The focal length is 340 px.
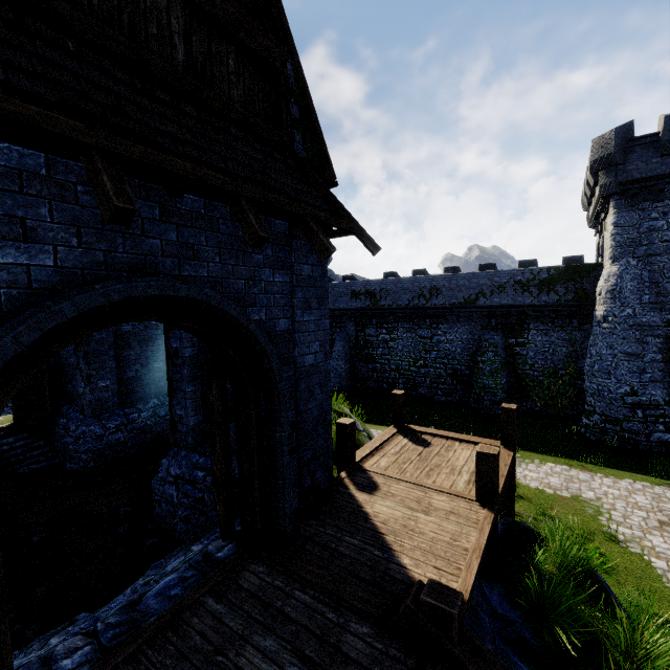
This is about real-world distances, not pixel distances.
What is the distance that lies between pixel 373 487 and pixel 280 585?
2.75 m

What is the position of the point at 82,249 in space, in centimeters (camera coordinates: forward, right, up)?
(297, -224, 76)

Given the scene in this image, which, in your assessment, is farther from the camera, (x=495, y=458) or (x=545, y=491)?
(x=545, y=491)

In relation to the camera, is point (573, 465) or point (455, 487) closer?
point (455, 487)

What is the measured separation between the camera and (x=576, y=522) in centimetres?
1155

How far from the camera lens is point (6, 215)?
2.56 metres

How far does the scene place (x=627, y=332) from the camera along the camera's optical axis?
18047 millimetres

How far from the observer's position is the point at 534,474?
14945 millimetres

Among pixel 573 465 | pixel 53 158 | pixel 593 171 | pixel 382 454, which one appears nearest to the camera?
pixel 53 158

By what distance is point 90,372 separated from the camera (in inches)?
399

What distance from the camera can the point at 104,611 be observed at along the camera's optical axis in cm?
448

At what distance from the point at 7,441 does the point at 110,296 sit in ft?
39.3

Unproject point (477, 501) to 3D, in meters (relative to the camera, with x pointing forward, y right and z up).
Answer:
(6.04, 2.57, -3.01)

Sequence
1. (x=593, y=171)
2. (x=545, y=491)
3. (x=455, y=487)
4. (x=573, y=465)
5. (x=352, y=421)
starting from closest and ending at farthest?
(x=455, y=487) → (x=352, y=421) → (x=545, y=491) → (x=573, y=465) → (x=593, y=171)

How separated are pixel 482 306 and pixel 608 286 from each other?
25.3ft

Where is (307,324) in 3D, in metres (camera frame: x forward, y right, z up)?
(5.57, -0.46, 0.18)

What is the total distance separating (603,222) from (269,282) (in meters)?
25.4

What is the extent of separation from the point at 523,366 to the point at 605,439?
6.73 m

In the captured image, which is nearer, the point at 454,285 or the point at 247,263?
the point at 247,263

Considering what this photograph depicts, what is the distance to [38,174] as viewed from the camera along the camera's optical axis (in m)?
2.71

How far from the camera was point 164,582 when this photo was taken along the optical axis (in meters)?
4.47

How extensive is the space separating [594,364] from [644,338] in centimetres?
262

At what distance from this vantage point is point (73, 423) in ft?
33.7
